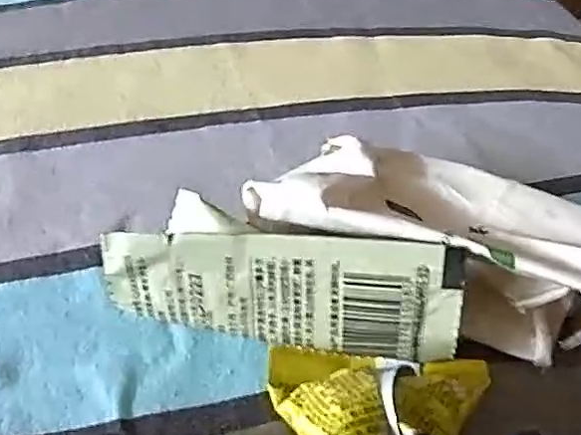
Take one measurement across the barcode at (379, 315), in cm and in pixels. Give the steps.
Real size ≈ 1.6 cm
Edge pixels: (341, 314), (416, 316)
Size in the image = √((416 − 341)² + (316 − 314)²) = 75 px
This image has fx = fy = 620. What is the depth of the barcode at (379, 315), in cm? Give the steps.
Depth = focal length × real size / size in the image = 620 × 1.6 / 75 = 13.2 cm
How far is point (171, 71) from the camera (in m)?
0.21
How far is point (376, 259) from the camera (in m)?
0.13
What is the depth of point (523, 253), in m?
0.14
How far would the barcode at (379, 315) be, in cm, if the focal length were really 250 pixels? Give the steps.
Depth = focal length × real size / size in the image = 250 × 1.6 / 75 = 5.3 cm
